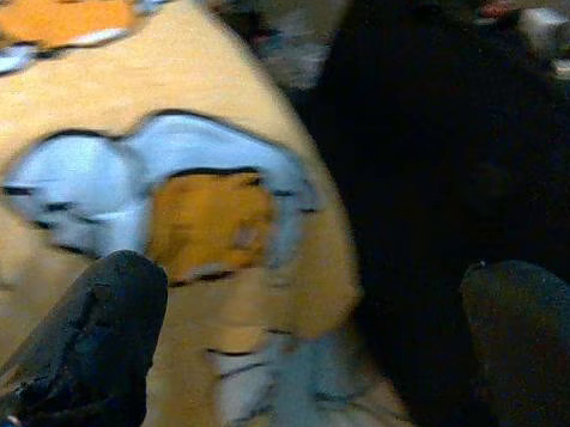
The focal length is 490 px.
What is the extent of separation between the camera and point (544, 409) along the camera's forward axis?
73 mm

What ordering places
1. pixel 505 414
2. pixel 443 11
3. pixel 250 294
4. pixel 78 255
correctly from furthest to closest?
pixel 443 11 > pixel 250 294 > pixel 78 255 > pixel 505 414

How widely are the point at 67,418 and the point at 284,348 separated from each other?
55.6 cm

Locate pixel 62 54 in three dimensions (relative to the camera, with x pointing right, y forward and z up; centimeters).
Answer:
(-18.3, 40.2, 13.1)

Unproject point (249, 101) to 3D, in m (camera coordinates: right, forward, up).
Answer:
(-0.032, 0.457, 0.105)

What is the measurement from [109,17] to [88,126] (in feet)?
0.479

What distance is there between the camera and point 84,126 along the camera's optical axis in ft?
1.219

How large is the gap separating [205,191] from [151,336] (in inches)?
13.24

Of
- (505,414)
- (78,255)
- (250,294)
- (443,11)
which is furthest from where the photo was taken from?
(443,11)

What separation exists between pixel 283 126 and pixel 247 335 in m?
0.227

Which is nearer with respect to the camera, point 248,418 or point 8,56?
point 8,56

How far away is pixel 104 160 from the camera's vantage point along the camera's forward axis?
37.2 centimetres

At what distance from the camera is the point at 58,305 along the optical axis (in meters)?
0.077

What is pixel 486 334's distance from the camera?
9.1 centimetres

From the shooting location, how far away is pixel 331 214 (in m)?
0.553

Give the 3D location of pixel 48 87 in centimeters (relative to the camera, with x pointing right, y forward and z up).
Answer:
(-18.2, 37.4, 9.7)

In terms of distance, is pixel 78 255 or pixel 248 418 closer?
pixel 78 255

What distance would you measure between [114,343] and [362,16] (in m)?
0.962

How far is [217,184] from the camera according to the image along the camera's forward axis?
0.425m

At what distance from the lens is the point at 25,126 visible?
0.355 m

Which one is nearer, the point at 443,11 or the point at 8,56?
the point at 8,56

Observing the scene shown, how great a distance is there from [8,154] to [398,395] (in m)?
0.834

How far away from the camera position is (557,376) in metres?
0.070
